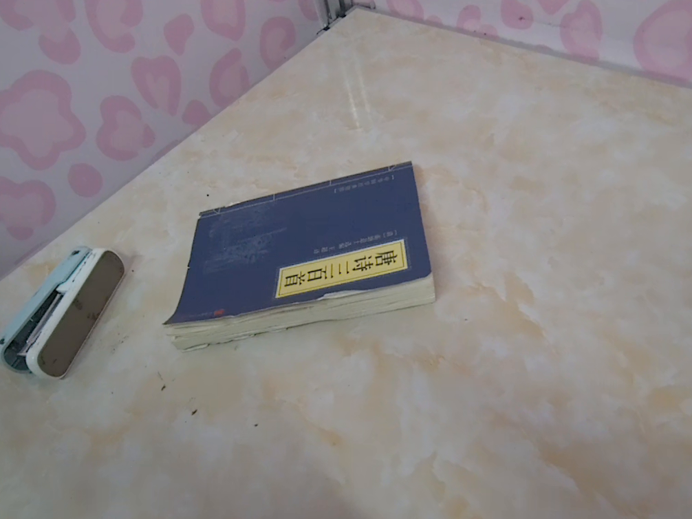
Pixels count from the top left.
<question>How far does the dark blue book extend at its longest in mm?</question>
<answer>182</answer>
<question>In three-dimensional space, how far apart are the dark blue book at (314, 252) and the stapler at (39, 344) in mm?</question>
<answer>202</answer>
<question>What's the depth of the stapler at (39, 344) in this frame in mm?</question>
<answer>324</answer>
